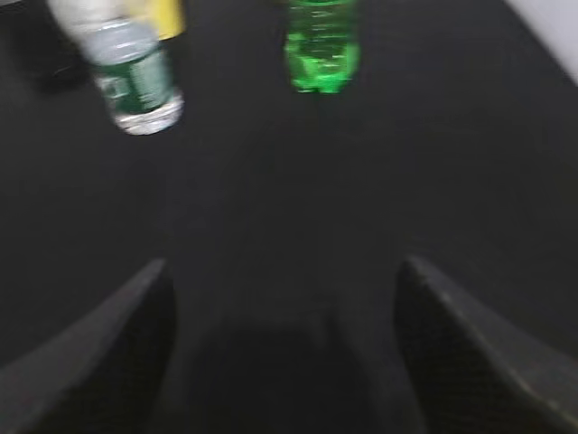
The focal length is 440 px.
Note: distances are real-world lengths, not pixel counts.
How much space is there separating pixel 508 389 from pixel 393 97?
1.087 feet

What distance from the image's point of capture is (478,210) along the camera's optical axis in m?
0.299

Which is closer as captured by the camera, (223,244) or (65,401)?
(65,401)

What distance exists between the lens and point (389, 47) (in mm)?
414

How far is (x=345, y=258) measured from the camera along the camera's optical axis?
28.1 centimetres

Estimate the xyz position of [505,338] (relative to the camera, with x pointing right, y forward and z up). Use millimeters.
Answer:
(38, 80, -25)

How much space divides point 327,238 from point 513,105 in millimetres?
197

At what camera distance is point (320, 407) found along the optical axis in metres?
0.229

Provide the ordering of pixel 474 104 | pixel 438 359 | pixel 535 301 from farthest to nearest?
1. pixel 474 104
2. pixel 535 301
3. pixel 438 359

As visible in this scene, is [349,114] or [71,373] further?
[349,114]

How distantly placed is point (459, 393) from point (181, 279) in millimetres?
218

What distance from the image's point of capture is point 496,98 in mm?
365

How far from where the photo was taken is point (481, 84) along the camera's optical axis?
0.376m

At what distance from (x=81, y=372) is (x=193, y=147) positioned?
289 mm

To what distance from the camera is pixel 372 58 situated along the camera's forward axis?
406 mm

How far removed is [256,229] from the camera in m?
0.298

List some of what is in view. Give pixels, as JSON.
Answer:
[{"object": "green bottle", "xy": [321, 45]}]

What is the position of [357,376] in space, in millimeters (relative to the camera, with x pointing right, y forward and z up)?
(35, 237, -94)
